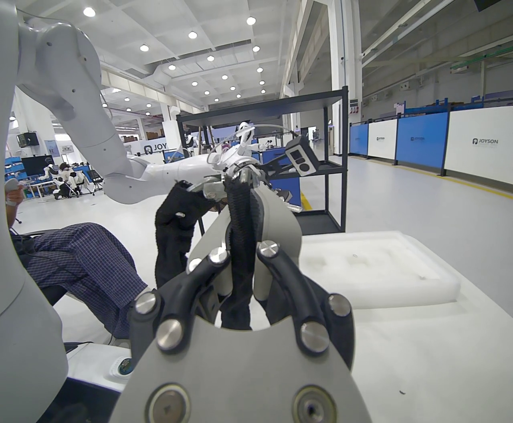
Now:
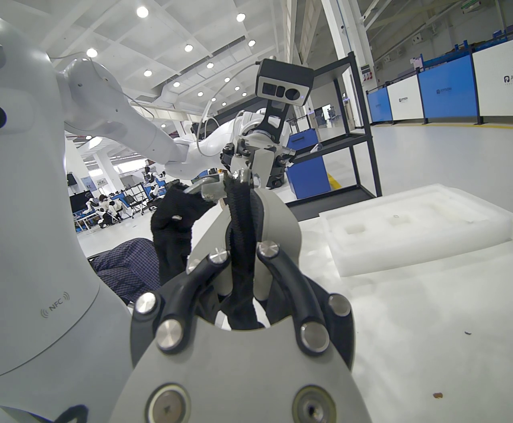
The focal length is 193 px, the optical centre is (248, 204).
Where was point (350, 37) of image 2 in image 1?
[347, 69]
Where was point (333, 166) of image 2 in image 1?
[307, 185]
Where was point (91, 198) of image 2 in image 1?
[51, 164]
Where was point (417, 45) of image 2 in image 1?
[403, 92]
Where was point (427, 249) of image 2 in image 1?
[378, 296]
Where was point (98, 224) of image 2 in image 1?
[53, 194]
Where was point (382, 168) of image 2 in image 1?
[351, 197]
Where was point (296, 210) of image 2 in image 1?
hidden
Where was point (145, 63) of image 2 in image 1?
[144, 38]
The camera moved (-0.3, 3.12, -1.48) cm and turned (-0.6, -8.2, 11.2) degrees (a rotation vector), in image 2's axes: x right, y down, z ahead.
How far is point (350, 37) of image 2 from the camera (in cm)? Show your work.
Match in image 1: (347, 69)
Lens distortion: too large to triangulate
Estimated depth ~ 378.5 cm
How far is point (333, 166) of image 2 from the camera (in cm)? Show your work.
Match in image 1: (307, 185)
Lens distortion: small
Without the rotation = (307, 185) rotated by (0.6, 8.2, -11.2) degrees = (333, 167)
Disparity in y = 167 - 166 = 1 px, too small to triangulate
Estimated depth ~ 334.8 cm
